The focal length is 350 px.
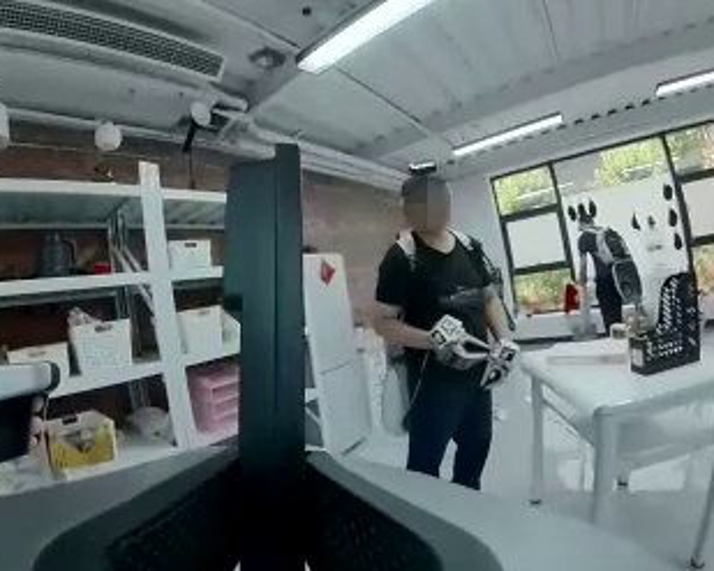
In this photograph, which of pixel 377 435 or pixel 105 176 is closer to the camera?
pixel 105 176

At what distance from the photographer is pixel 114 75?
1.406 meters

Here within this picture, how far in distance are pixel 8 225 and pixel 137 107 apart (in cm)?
107.2

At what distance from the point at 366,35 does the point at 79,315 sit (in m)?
1.953

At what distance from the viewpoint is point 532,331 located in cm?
510.2

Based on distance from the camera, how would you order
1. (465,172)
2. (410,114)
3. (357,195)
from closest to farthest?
(410,114) → (357,195) → (465,172)

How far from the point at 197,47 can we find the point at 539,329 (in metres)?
5.318

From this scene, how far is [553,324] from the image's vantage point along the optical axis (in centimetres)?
490.1

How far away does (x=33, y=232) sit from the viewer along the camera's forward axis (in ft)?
4.579

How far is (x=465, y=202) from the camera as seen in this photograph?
17.891 feet

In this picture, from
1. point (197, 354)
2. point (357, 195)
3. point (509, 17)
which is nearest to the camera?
point (197, 354)

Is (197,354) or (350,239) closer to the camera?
(197,354)

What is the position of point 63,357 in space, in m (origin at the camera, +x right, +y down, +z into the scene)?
(-1.171, 0.302, 1.084)

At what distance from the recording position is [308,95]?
275.2 centimetres

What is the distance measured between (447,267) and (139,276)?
130.6 centimetres

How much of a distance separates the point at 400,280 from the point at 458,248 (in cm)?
28.7

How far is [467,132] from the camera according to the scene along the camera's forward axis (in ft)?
13.390

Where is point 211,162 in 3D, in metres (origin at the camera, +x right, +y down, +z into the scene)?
(-1.136, -0.997, 2.533)

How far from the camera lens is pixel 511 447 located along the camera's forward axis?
2281 mm

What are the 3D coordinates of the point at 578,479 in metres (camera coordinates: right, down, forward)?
(1.286, 1.063, 1.736)

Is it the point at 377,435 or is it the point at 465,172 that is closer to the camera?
the point at 377,435

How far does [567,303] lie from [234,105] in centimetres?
454.4

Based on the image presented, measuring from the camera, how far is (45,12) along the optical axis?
902 millimetres
